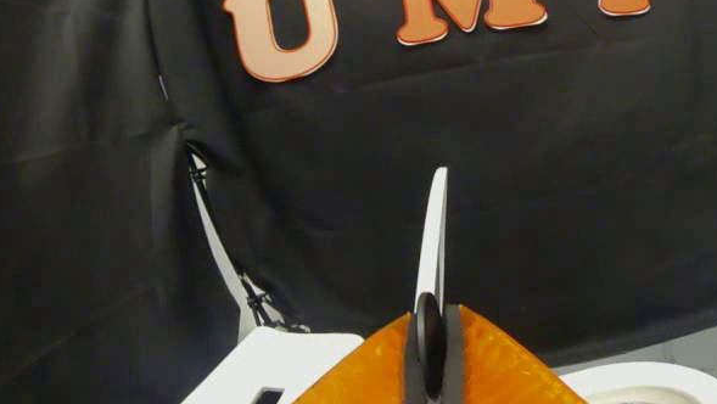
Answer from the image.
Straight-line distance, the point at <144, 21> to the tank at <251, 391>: 1.151 m.
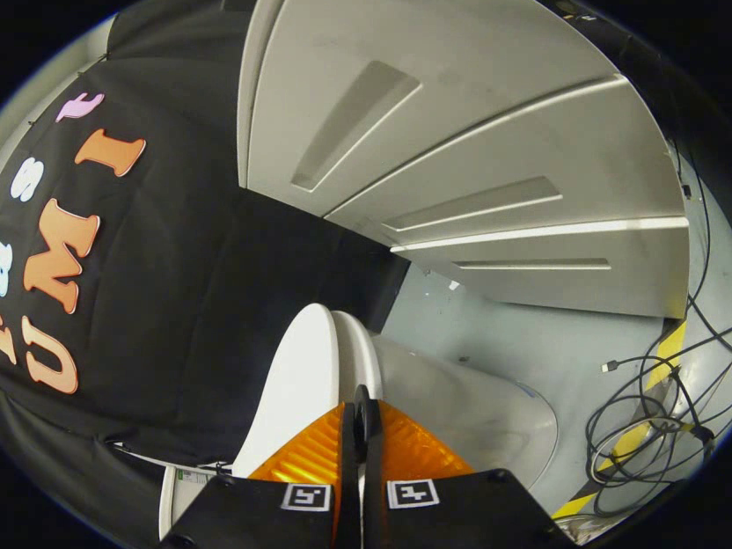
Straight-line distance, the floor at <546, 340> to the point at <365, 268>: 0.794 m.
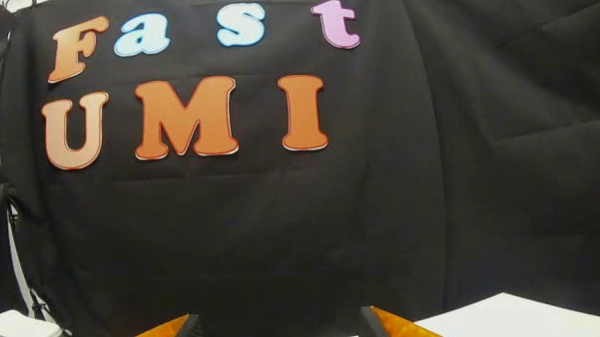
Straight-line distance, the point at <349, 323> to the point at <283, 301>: 0.303 m.
